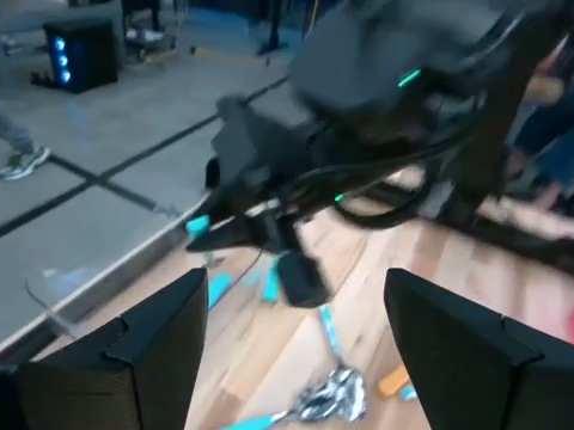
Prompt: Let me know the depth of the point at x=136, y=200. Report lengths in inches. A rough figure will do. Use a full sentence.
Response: The camera sees the point at x=136, y=200 at a depth of 80 inches.

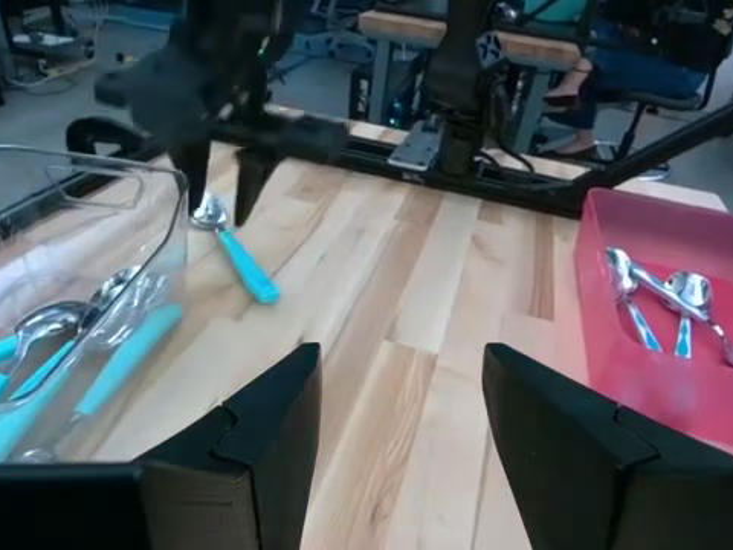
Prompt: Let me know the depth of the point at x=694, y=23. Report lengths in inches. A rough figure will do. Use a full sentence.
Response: The camera sees the point at x=694, y=23 at a depth of 66 inches.

